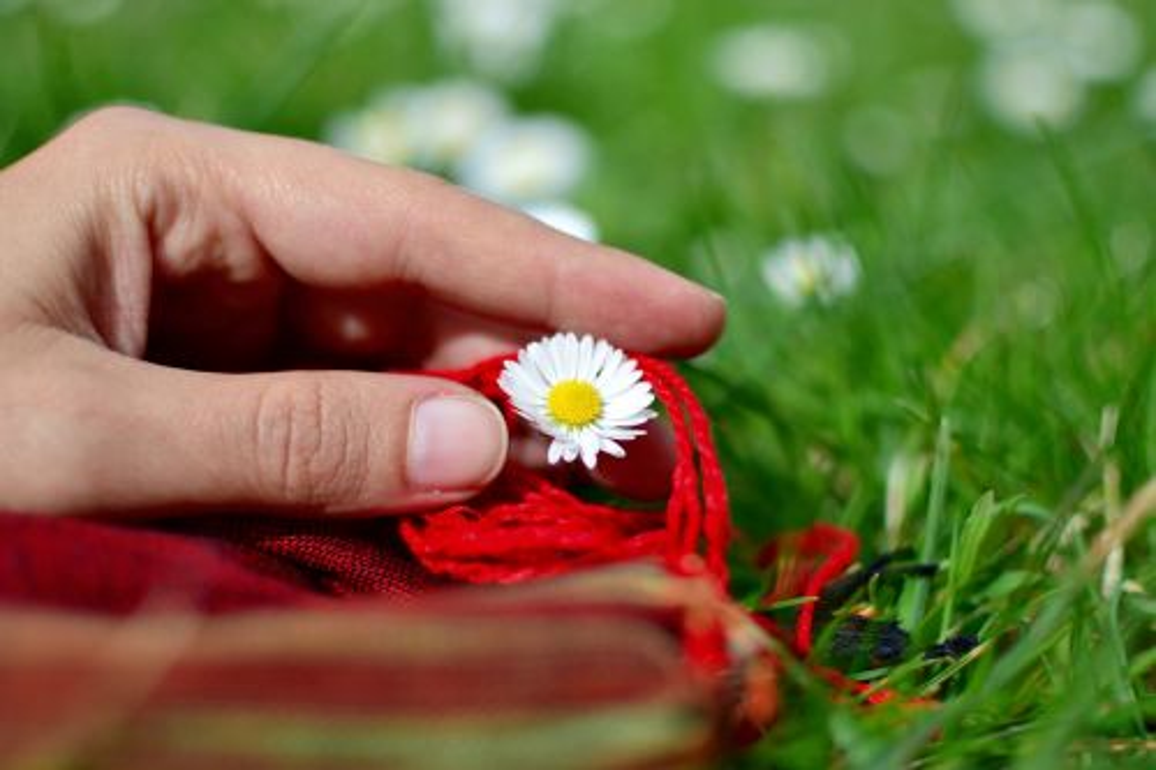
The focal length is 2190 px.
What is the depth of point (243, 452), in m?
0.29
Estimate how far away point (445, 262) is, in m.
0.34
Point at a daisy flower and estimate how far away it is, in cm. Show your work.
Position in the image: (579, 396)
Edges: (507, 361), (643, 431)
Size in the image = sqrt((643 - 507)^2 + (431 - 361)^2) = 153 px
True size ≈ 2.2 cm
Distance from the camera = focal length * true size / size in the image = 2190 * 2.2 / 153 = 31.5 cm
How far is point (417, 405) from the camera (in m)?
0.30
